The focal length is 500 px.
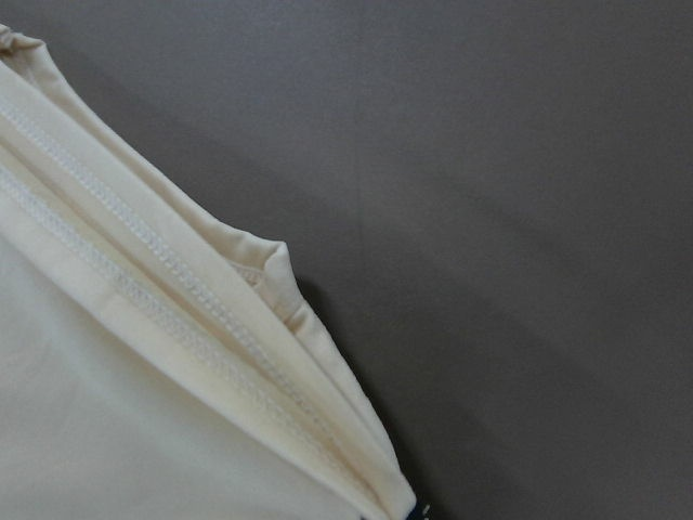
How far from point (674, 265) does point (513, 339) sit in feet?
0.18

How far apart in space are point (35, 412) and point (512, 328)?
18.6cm

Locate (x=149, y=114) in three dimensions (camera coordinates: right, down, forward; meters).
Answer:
(-0.081, -0.059, 0.205)

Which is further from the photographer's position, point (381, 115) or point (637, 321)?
point (381, 115)

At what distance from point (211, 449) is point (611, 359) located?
138mm

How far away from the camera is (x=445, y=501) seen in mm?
173

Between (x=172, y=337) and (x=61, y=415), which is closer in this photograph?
(x=172, y=337)

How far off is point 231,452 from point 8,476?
102 millimetres

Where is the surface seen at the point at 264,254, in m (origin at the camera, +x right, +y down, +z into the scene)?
(-0.031, -0.002, 0.184)

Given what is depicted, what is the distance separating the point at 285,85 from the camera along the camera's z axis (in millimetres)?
194

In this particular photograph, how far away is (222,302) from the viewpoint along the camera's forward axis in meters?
0.17

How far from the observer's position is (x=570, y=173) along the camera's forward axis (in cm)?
17.1

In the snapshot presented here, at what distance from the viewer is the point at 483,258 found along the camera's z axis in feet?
0.57

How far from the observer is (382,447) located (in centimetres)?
15.9

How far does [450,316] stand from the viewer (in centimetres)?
17.6

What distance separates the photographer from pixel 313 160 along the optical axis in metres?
0.19

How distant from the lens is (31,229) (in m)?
0.19

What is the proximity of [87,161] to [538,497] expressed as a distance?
209 millimetres

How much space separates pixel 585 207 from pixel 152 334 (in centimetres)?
15.3

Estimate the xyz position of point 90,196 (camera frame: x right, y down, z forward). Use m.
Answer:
(-0.099, -0.024, 0.193)
